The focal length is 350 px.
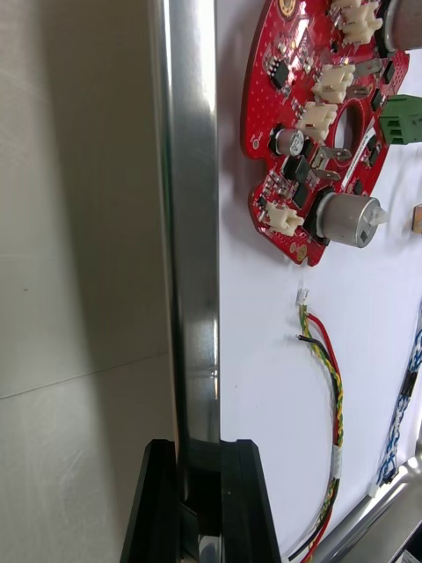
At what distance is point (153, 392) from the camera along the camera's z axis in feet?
0.420

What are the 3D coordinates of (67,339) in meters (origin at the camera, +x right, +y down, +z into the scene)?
(-0.041, 0.018, 0.105)

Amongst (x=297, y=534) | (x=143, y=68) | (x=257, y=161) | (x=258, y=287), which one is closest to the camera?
(x=143, y=68)

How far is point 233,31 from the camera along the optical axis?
0.106m

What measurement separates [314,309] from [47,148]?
0.138m

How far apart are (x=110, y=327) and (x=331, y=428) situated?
0.177 metres

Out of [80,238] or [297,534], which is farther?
[297,534]

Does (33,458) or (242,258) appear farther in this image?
(242,258)

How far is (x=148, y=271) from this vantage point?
113 millimetres

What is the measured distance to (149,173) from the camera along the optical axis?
10.5cm

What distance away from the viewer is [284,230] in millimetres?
123

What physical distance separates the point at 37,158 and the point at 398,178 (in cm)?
17.5

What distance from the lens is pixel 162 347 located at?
12.5 cm

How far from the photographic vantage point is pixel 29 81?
0.270 ft

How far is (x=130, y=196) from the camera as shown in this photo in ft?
0.340

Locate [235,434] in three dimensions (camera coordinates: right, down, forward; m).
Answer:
(0.015, 0.073, 0.166)
